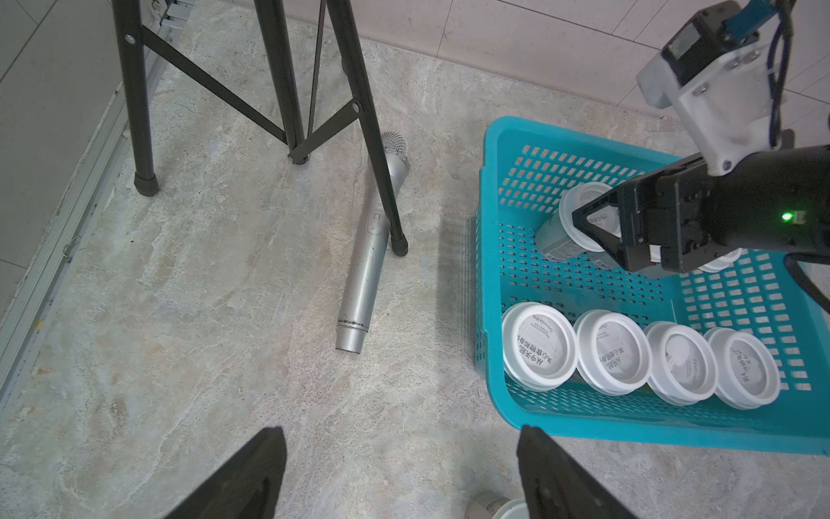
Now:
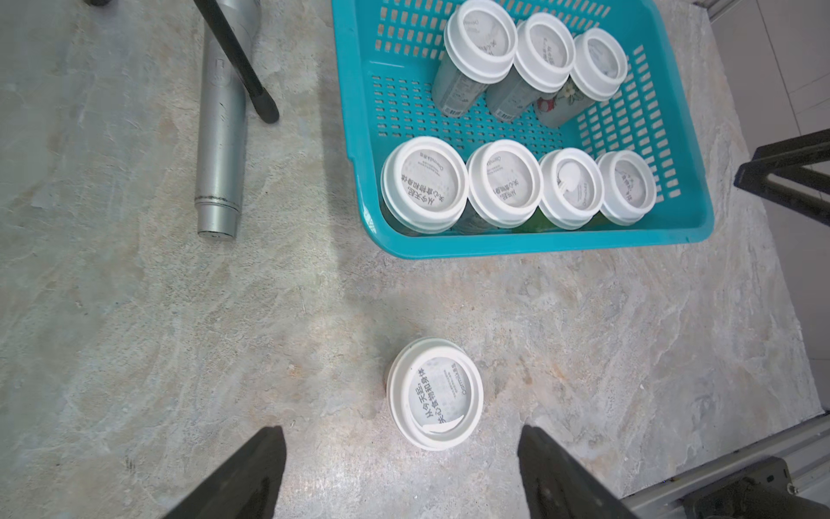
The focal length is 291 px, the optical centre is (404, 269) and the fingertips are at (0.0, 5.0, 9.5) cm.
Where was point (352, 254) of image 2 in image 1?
[451, 381]
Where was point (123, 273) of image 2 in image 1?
[274, 369]
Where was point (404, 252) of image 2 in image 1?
[515, 420]
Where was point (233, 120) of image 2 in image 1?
[378, 259]
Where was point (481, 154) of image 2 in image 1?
[590, 322]
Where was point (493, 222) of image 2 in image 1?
[597, 388]
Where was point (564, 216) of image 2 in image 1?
[671, 393]
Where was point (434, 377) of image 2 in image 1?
out of view
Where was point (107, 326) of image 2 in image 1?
[254, 413]
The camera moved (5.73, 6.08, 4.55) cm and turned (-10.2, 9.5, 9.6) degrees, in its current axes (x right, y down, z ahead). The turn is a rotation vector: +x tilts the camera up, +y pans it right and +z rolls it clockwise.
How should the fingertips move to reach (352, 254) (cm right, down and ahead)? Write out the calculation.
Match in image 1: (451, 381)
Lens distortion: small, but non-square pixels can throw off triangulation
Depth by eye ≈ 27.3 cm
Right of the camera = (x - centre x) · depth / focal length = (352 - 404) · 27.3 / 291 = -4.9 cm
Down from the camera = (y - centre y) · depth / focal length = (254 - 269) · 27.3 / 291 = -1.4 cm
From the fingertips = (right, down, depth) - fingertips = (-4.9, -1.4, 27.3) - (0.0, 5.0, 9.5) = (-4.9, -6.4, 17.8) cm
If I closed now, would that point be between the fingertips? no
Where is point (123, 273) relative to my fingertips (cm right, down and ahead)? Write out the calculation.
Match in image 1: (274, 369)
Lens distortion: small
Corrected for the turn = (274, 369) rotated by (10.2, -9.5, -9.6) degrees = (236, 345)
Shift in x = 236 - 123 = 113 px
Pixels from centre = 236 - 404 = -168 px
Depth = (focal length · move right - pixels from centre · move ahead) / shift = (291 · 5.73 - (-168) · 4.55) / 113 = (1667.43 - (-764.4)) / 113 = 2431.83 / 113 = 21.5 cm
Right of the camera = (x - centre x) · depth / focal length = (123 - 404) · 21.5 / 291 = -20.8 cm
Down from the camera = (y - centre y) · depth / focal length = (273 - 269) · 21.5 / 291 = 0.3 cm
From the fingertips = (right, down, depth) - fingertips = (-20.8, 0.3, 21.5) - (0.0, 5.0, 9.5) = (-20.8, -4.7, 12.0) cm
If I closed now, would that point be between the fingertips? no
